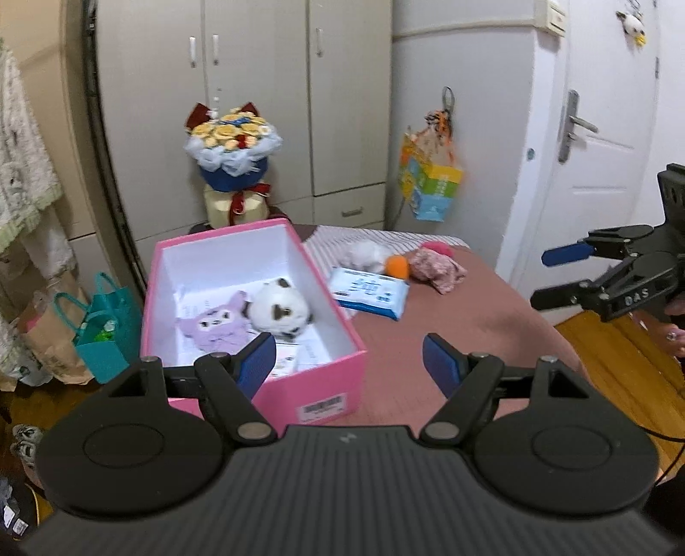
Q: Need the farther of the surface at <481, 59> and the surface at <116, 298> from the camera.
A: the surface at <116, 298>
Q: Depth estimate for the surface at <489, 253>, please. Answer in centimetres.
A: 89.1 centimetres
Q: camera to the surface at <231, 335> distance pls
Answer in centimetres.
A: 37.7 centimetres
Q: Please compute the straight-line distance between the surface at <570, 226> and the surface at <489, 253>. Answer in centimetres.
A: 36.3 centimetres
